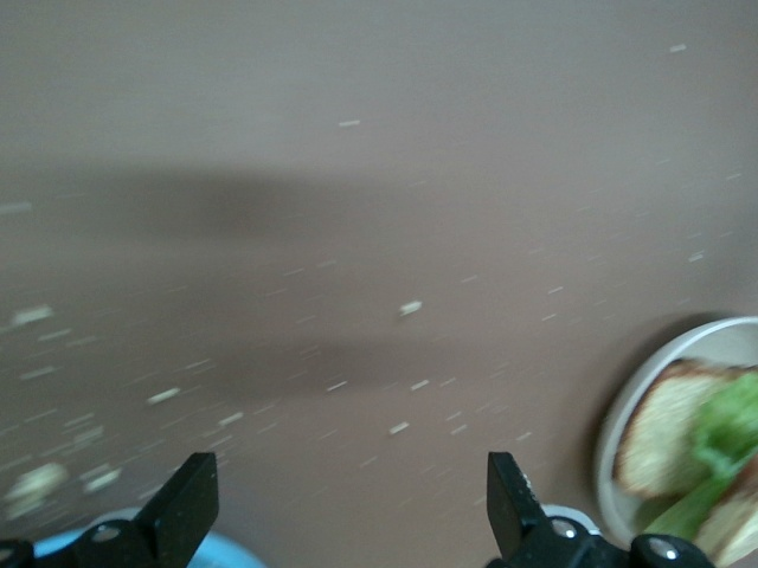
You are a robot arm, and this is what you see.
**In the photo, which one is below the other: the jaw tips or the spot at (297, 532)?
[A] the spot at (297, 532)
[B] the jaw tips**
[A] the spot at (297, 532)

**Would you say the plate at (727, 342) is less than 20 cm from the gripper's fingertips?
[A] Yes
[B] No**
[B] No

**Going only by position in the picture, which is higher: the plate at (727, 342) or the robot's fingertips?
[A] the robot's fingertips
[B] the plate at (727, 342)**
[B] the plate at (727, 342)

